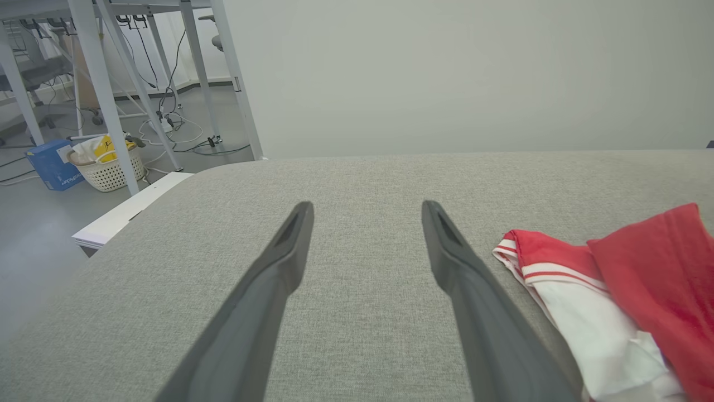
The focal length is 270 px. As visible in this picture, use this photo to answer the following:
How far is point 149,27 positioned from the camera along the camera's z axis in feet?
6.903

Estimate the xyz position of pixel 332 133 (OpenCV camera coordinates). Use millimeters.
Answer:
(-66, -149, 708)

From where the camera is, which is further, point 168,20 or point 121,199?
point 168,20

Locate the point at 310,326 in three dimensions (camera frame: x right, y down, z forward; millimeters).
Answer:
(-36, 107, 210)

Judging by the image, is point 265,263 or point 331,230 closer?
point 265,263

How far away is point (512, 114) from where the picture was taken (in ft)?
2.054

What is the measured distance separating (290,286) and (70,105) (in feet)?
11.999

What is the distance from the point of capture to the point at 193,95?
2.738 m

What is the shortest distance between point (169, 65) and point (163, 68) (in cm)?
23.5

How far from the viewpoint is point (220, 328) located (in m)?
0.057

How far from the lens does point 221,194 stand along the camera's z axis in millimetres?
393

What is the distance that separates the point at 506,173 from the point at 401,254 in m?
0.218

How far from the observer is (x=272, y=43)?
1.983 feet

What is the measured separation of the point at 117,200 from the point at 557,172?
1.573 meters

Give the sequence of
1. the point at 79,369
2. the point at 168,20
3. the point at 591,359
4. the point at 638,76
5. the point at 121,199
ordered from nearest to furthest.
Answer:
1. the point at 591,359
2. the point at 79,369
3. the point at 638,76
4. the point at 121,199
5. the point at 168,20

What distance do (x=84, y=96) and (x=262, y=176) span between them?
9.354ft

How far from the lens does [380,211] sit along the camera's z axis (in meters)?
0.317

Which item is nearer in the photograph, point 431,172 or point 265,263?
point 265,263

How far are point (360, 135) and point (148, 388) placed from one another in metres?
0.612

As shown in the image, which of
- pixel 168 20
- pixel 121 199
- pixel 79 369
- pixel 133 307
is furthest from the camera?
pixel 168 20

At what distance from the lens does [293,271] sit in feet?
0.264

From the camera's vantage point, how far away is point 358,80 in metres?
0.625

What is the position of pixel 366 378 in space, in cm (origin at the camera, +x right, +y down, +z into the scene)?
(0.6, 12.7, 18.0)
